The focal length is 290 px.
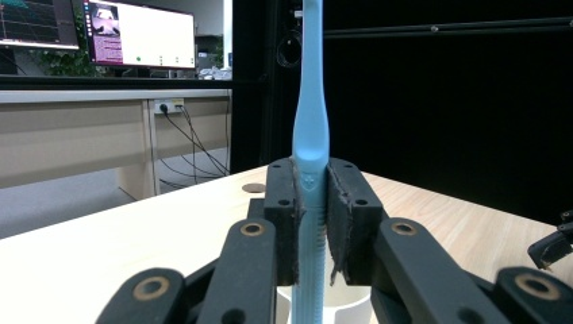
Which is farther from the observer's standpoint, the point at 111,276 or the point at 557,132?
the point at 557,132

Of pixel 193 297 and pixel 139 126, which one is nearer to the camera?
pixel 193 297

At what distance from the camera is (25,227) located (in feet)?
3.937

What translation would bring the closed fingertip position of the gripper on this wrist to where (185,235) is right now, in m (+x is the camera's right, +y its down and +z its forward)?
(-0.139, 0.087, 0.262)

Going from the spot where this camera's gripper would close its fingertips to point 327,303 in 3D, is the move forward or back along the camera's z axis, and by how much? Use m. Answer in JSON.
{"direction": "forward", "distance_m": 0.171}

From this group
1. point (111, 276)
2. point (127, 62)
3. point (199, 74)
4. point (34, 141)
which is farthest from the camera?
point (199, 74)

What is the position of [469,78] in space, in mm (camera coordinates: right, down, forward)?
(583, -266, 929)

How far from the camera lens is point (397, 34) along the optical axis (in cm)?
101.2

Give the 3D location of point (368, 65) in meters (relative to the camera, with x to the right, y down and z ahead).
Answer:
(0.315, -0.374, 1.129)

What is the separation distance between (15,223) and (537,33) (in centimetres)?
191.9

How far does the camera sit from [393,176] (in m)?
1.140

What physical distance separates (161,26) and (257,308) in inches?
68.97

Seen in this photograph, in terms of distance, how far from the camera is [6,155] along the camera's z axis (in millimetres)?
1035

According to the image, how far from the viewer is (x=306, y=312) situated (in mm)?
115

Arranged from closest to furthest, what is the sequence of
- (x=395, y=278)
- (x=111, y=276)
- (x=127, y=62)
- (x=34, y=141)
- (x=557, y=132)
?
(x=395, y=278) → (x=111, y=276) → (x=557, y=132) → (x=34, y=141) → (x=127, y=62)

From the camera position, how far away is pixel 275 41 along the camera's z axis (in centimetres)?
125.9

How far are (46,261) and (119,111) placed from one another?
42.50 inches

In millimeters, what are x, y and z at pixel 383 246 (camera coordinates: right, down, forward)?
(23, 20, 70)

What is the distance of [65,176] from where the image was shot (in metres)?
1.177

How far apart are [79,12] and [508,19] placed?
5.753 feet

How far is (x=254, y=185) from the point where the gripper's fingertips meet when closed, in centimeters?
42.8

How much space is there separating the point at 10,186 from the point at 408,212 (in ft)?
4.433

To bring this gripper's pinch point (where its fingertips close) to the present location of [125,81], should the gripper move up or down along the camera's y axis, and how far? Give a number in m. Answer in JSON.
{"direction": "up", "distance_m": 0.262}

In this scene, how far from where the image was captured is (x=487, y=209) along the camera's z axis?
499 mm

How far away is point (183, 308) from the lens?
0.188 feet

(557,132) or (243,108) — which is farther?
(243,108)

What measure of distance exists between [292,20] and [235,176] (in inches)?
36.61
